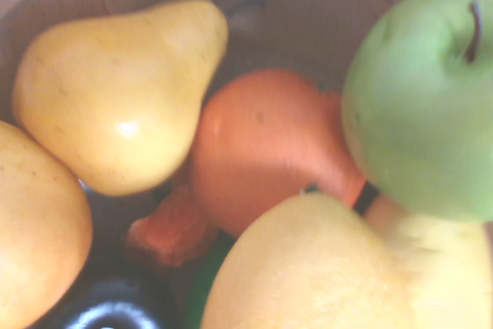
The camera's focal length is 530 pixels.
If a gripper meant to grasp the rightmost of the orange fruit seen at [268, 145] or the pear in the image slipped onto the other one, which did it end up grasping?
(A) the orange fruit
(B) the pear
Answer: B
Should a person facing the camera turn right to look at the pear?
(A) no
(B) yes
Answer: B
If the picture were mirrored top-to-bottom, would the orange fruit seen at [268, 145] then sit nearer the bottom edge than the pear?
(A) no
(B) yes
Answer: A
